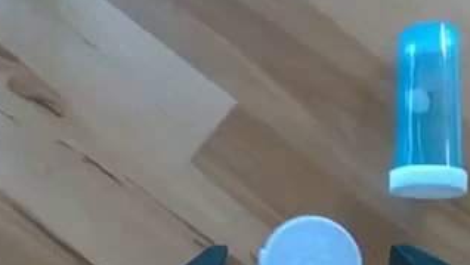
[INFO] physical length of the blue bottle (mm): 66
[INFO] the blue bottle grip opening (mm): 22
